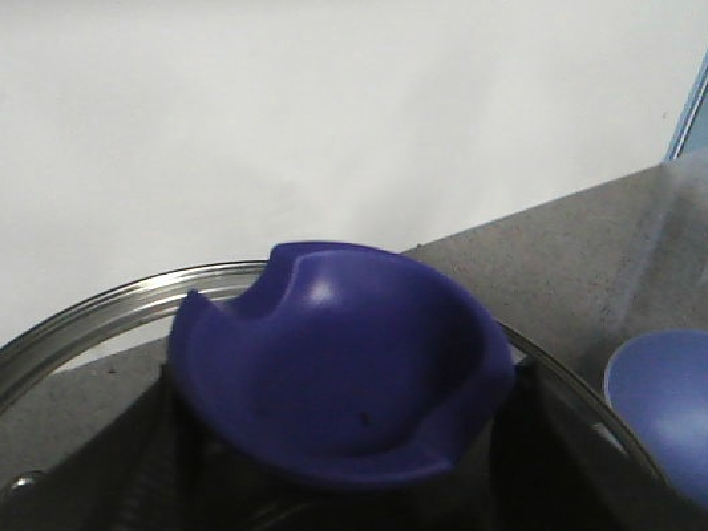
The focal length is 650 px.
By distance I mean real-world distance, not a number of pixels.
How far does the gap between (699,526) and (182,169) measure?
36.2cm

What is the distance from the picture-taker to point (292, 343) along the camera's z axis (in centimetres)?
12.7

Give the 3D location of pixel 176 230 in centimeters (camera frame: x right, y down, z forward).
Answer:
(-11.3, -2.3, 41.7)

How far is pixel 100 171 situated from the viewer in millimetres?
365

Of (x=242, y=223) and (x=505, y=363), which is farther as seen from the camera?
(x=242, y=223)

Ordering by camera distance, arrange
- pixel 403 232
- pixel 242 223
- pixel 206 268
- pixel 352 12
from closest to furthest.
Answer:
pixel 206 268
pixel 352 12
pixel 242 223
pixel 403 232

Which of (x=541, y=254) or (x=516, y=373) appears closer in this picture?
(x=516, y=373)

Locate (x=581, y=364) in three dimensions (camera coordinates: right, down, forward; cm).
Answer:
(16.4, 7.1, 47.9)

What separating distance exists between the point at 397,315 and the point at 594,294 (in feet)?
1.487

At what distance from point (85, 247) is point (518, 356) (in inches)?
11.43

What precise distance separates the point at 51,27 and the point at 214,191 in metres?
0.138

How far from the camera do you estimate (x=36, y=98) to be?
32.5 cm

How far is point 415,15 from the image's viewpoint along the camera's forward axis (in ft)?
1.416

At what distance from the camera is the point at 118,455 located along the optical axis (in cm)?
8.2

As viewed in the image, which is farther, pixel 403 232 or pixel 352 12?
pixel 403 232

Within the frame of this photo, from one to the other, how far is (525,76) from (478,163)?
3.19 inches

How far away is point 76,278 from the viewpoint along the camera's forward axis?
0.396 metres

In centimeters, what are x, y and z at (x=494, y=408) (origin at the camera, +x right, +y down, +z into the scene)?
(2.1, 2.1, 10.0)

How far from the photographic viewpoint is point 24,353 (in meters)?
0.164

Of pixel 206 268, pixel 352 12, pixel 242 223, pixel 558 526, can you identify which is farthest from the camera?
pixel 242 223

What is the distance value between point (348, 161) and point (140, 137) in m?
0.156

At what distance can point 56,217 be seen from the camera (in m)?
0.366

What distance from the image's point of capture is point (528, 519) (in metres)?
0.086
